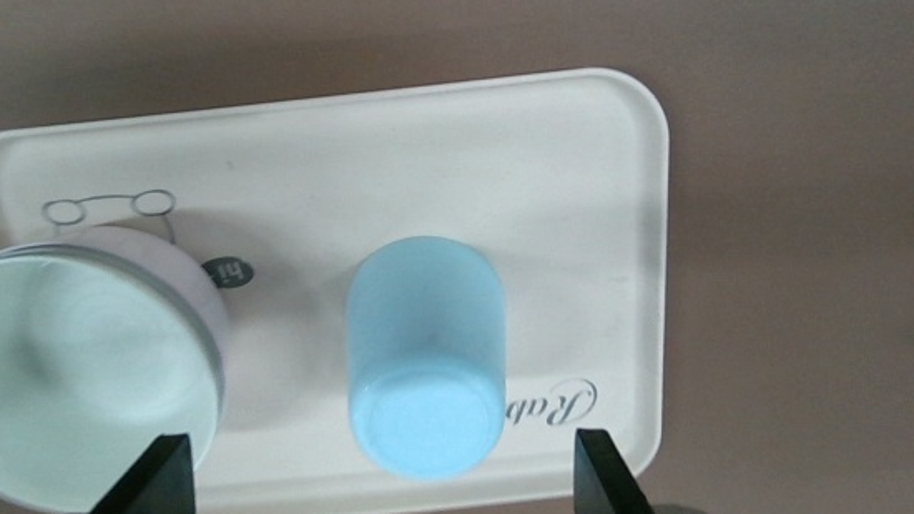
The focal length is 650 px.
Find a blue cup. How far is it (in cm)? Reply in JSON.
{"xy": [427, 330], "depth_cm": 23.0}
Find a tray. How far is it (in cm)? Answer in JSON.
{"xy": [539, 168], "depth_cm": 28.3}
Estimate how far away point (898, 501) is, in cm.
35.7
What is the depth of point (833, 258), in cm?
30.4
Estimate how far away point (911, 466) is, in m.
0.348
